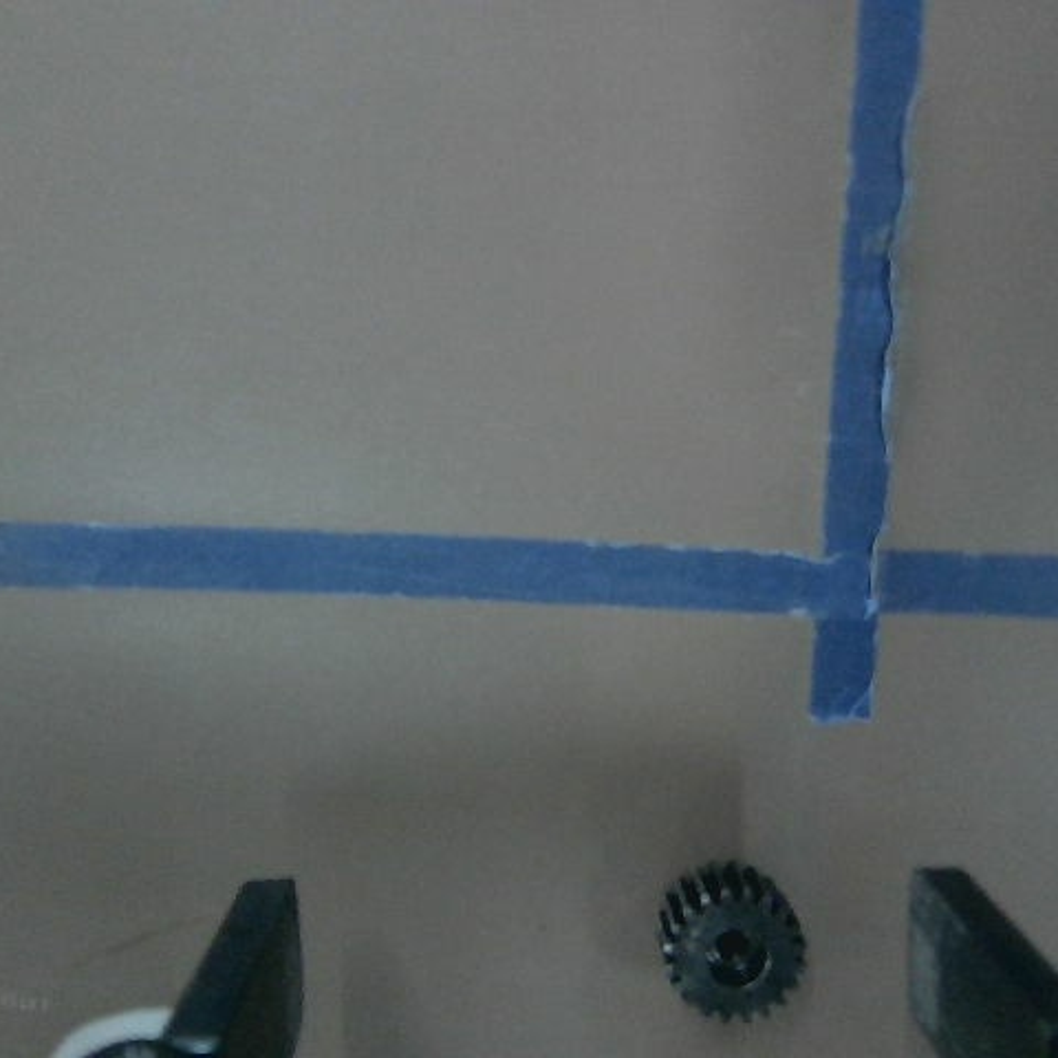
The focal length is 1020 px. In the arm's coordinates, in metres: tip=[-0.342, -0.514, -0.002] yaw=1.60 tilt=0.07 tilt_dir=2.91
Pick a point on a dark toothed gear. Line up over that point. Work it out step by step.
Dark toothed gear: pixel (728, 931)
Spot straight below the gripper: (594, 888)
Gap right in the image: about 0.020 m
Gap up in the image: about -0.006 m
Image right, in the arm's axes = (cos(yaw), sin(yaw)) = (cos(1.60), sin(1.60)) = (-0.029, 1.000)
Image up, in the arm's axes = (-sin(yaw), cos(yaw)) = (-1.000, -0.029)
Move = gap right * image right + gap up * image up = 0.020 * (-0.029, 1.000) + (-0.006) * (-1.000, -0.029) = (0.005, 0.020) m
New position = tip + move = (-0.342, -0.514) + (0.005, 0.020) = (-0.337, -0.494) m
Distance to move = sqrt(0.005^2 + 0.020^2) = 0.021 m
Lined up already (within 0.02 m)? 0.021 >= 0.02, so no
